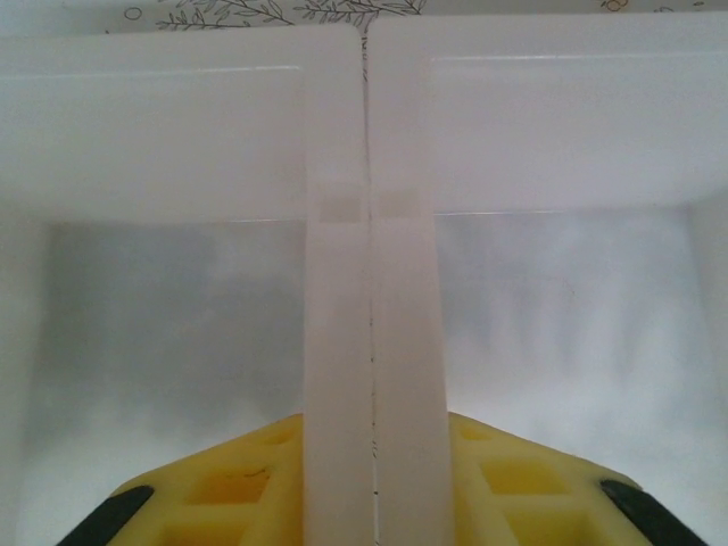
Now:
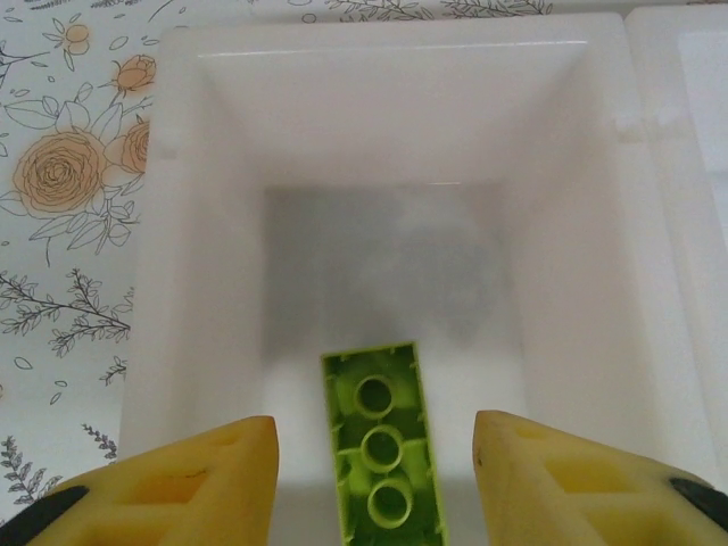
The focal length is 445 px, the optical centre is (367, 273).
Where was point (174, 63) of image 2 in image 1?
out of view
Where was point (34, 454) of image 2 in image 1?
out of view
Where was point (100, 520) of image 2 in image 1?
on the gripper
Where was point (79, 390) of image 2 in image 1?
out of view
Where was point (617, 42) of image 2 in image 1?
[342, 68]
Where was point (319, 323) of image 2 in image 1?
[110, 391]
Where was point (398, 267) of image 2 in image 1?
[208, 323]
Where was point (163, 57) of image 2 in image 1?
out of view
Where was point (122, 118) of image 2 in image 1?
out of view
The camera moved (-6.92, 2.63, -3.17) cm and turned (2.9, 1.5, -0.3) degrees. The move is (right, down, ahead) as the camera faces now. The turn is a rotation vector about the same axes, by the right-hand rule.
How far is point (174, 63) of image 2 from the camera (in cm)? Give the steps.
Same point in image 1: out of view, so can't triangulate
Depth: about 11.1 cm
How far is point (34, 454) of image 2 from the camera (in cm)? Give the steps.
Same point in image 1: out of view, so can't triangulate
Depth: about 16.3 cm
